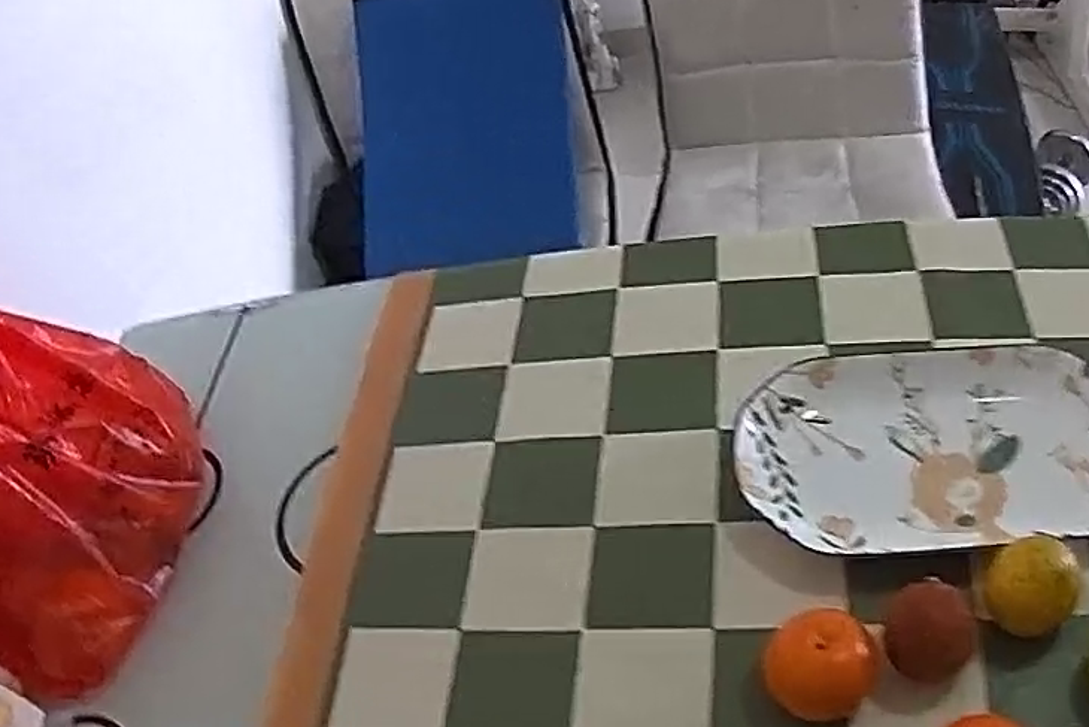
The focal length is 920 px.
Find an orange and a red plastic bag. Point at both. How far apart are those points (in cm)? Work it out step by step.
Orange: pixel (819, 668), depth ~ 45.9 cm
Red plastic bag: pixel (41, 485), depth ~ 54.8 cm
Offset in the image plane ~ 50.0 cm
Depth offset = 54.8 - 45.9 = 8.9 cm
Straight-line distance = sqrt(offset in the image plane**2 + depth offset**2) = sqrt(50.0**2 + 8.9**2) = 50.8 cm
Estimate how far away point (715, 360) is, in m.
0.655
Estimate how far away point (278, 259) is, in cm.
118.1
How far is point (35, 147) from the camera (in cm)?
70.8
